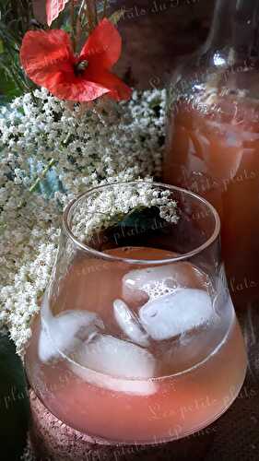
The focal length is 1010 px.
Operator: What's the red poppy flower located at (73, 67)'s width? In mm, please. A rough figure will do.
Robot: 61
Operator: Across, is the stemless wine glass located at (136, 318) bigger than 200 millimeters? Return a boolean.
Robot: false
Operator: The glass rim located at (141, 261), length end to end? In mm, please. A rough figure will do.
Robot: 72
